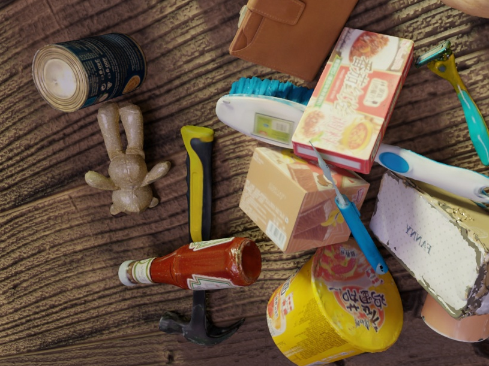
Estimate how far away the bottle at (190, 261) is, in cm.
69.9
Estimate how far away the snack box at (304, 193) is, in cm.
59.8
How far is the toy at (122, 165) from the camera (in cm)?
69.8
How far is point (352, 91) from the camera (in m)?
0.521
